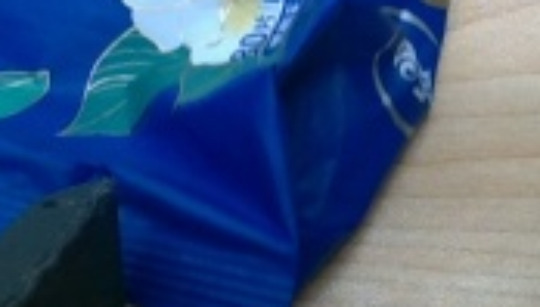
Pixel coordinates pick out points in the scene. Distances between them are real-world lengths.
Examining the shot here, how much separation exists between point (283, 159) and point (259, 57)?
27mm

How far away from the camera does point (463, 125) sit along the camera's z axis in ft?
0.431

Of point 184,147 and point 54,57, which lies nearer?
point 184,147

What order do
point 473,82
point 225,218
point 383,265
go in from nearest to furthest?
point 225,218 → point 383,265 → point 473,82

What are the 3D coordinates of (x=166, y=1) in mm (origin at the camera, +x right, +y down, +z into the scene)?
(-20, -30, 134)

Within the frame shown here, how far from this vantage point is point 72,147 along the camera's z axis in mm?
105

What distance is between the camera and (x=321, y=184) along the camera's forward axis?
11.3 centimetres

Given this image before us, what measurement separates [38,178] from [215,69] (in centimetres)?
3.6

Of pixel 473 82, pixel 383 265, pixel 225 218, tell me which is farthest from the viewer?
pixel 473 82

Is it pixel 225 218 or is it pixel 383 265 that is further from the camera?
pixel 383 265

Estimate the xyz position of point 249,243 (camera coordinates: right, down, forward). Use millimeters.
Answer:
(-3, 13, 94)

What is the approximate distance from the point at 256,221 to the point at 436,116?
0.055 m

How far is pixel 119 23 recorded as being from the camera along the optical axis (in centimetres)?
13.4

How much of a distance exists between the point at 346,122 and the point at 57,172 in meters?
0.045

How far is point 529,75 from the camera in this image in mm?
136

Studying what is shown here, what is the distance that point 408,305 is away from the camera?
0.369ft

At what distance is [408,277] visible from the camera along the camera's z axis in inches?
4.54

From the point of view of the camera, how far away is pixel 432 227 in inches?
4.72

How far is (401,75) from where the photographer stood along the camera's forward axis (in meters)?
0.123

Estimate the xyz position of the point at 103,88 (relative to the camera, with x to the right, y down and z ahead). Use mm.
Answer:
(-29, -11, 120)

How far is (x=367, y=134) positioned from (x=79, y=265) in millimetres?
58

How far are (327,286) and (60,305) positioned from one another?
0.054 metres
